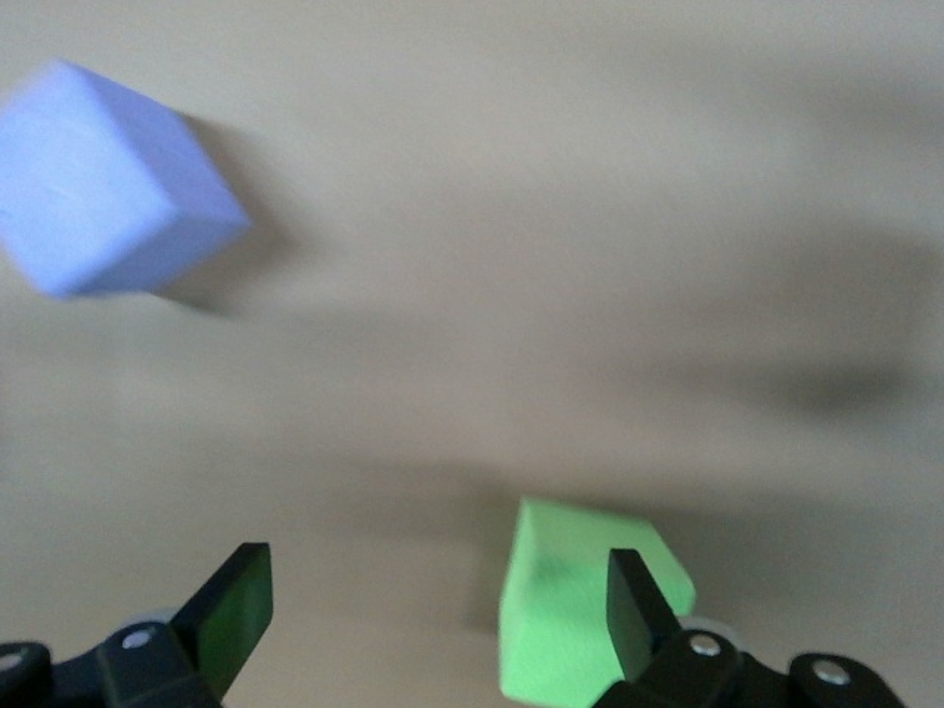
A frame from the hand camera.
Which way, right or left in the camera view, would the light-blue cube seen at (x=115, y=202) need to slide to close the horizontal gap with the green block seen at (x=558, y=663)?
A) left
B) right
B
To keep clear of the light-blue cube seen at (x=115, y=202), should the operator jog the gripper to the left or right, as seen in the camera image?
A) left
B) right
B
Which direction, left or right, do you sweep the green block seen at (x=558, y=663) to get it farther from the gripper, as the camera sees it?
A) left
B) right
B
